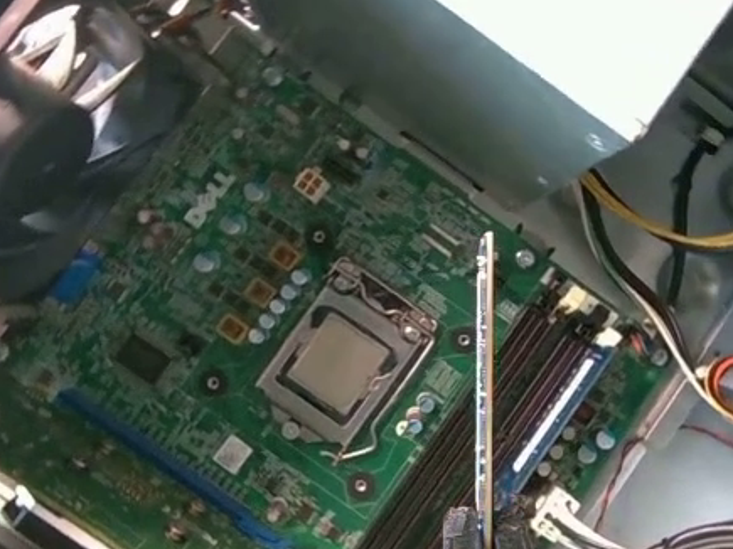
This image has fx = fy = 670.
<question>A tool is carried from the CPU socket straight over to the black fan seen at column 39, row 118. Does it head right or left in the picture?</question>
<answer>left</answer>
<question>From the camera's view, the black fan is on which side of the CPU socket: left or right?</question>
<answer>left</answer>
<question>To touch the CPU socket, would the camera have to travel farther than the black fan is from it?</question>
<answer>yes</answer>
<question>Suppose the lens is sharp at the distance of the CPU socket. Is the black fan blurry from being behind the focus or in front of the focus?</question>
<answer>in front of the focus</answer>
